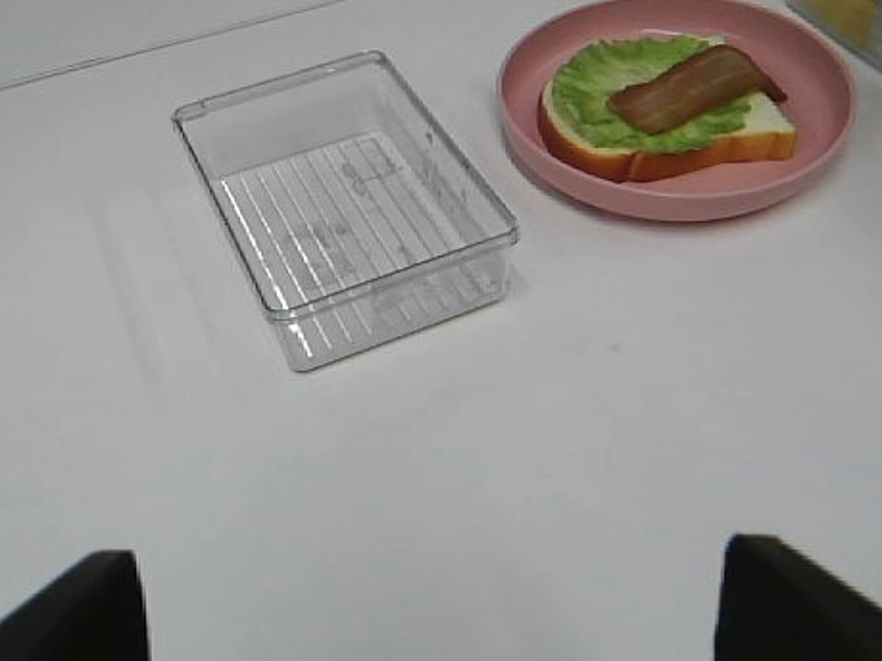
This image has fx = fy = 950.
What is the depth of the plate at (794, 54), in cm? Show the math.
Real size ≈ 20.3 cm
Edges: (502, 107), (854, 107)
Apparent size = 854 - 502 = 352 px
Depth = focal length * real size / apparent size = 950 * 20.3 / 352 = 54.8 cm
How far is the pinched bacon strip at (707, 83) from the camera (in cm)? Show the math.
Real size ≈ 9.1 cm
Edges: (613, 109), (760, 70)
Apparent size = sqrt((760 - 613)^2 + (109 - 70)^2) = 152 px
Depth = focal length * real size / apparent size = 950 * 9.1 / 152 = 56.9 cm
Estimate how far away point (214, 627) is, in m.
0.387
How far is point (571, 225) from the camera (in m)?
0.539
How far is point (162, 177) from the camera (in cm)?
58.6
